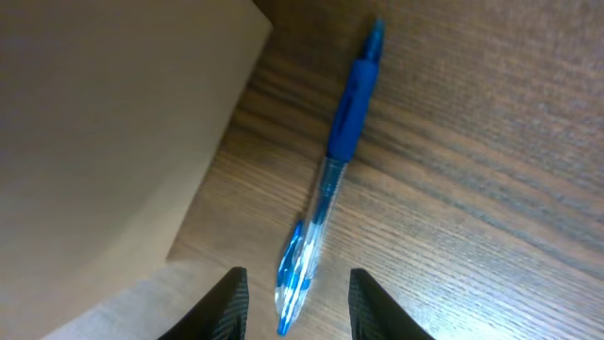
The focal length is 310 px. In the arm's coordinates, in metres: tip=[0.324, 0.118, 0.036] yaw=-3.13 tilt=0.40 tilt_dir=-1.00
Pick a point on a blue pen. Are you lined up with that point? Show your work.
Blue pen: pixel (303, 250)
Going straight down, the gripper lands at: (321, 238)
Error right in the picture ≈ -0.008 m
Error up in the picture ≈ -0.007 m
Picture right, in the arm's axes = (cos(yaw), sin(yaw)) = (cos(-3.13), sin(-3.13)) = (-1.000, -0.012)
Picture up, in the arm's axes = (-sin(yaw), cos(yaw)) = (0.012, -1.000)
Move = error right × picture right + error up × picture up = -0.008 × (-1.000, -0.012) + (-0.007) × (0.012, -1.000) = (0.008, 0.007) m
Target = tip + move = (0.324, 0.118) + (0.008, 0.007) = (0.332, 0.125) m
Length of the move = √(0.008² + 0.007²) = 0.011 m
Lined up (within 0.02 m)? 0.011 < 0.02, so yes
